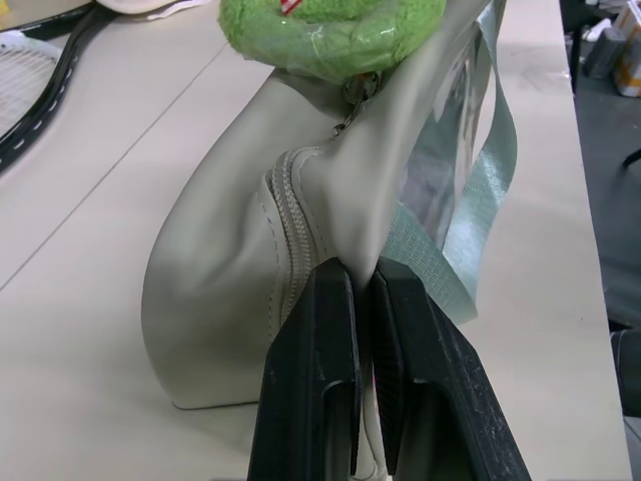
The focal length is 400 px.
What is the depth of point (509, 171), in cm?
22.7
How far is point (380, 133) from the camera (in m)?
0.102
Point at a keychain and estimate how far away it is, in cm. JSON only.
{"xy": [331, 31], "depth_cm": 11.7}
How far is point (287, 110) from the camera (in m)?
0.137
